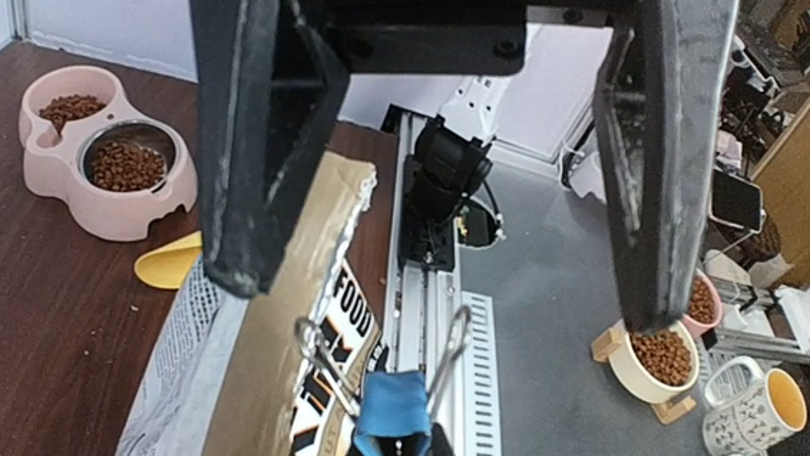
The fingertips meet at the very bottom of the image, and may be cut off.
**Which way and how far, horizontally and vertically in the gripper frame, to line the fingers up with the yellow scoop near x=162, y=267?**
Shift 22.0 centimeters left and 14.4 centimeters down.

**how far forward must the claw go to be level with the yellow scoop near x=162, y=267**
That'd be 28.4 centimeters.

